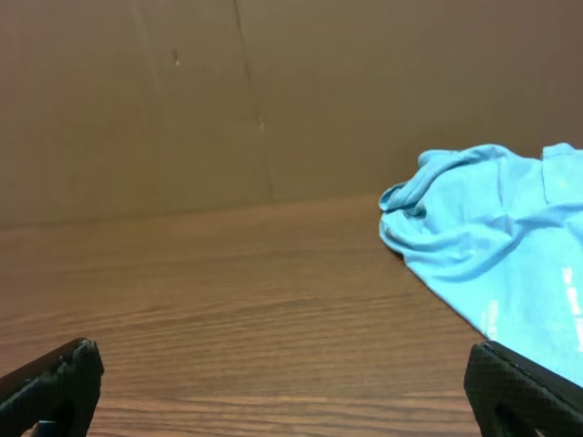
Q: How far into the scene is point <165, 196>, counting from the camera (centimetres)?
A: 66.2
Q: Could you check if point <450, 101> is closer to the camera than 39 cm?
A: Nope
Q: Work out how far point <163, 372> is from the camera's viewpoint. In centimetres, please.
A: 34.7
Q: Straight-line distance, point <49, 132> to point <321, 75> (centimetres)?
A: 44.5
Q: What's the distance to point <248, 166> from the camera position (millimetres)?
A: 624
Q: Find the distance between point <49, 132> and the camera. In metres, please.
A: 0.626
